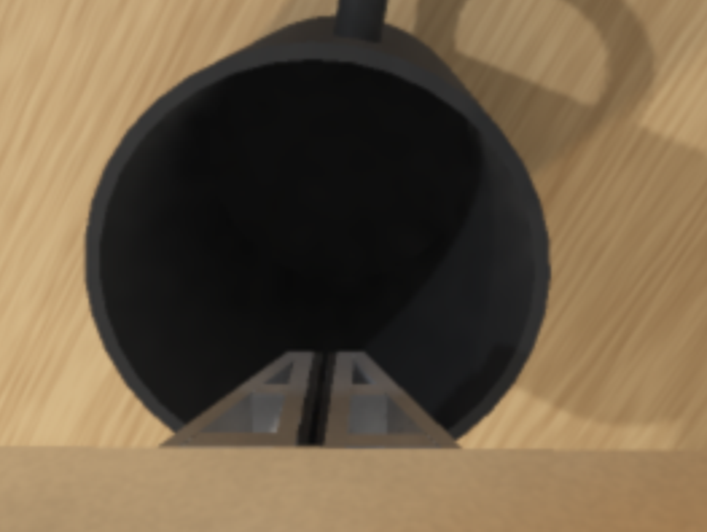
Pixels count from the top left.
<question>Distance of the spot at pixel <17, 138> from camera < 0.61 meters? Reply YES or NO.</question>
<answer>YES</answer>
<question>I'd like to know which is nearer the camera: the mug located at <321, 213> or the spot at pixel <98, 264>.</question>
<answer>spot at pixel <98, 264></answer>
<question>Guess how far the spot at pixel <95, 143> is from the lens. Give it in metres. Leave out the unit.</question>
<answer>0.251</answer>
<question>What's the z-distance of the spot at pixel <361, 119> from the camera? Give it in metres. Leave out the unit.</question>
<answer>0.241</answer>
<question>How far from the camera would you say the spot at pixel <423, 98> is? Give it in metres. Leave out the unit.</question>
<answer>0.238</answer>
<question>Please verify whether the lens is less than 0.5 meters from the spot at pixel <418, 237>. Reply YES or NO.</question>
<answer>YES</answer>
